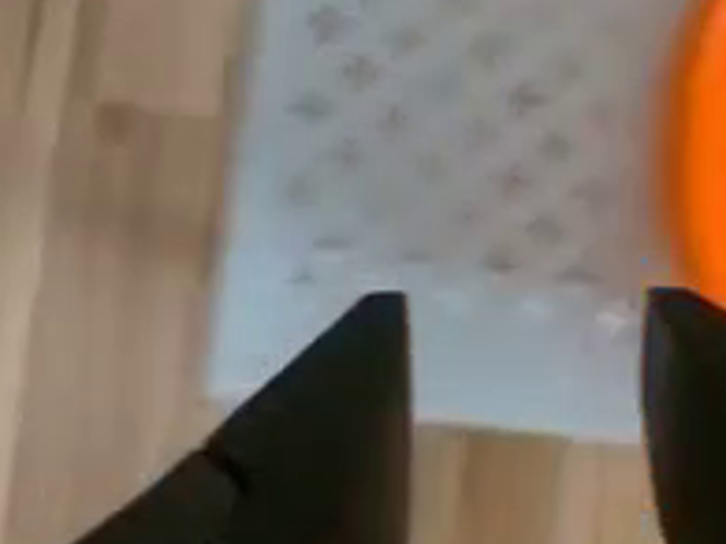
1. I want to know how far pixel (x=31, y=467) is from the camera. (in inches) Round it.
15 inches
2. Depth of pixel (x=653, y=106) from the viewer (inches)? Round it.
9 inches
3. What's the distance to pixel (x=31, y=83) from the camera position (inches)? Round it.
14 inches
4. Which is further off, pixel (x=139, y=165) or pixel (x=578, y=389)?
Pixel (x=139, y=165)
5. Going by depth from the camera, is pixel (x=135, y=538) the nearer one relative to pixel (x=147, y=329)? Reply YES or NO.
YES
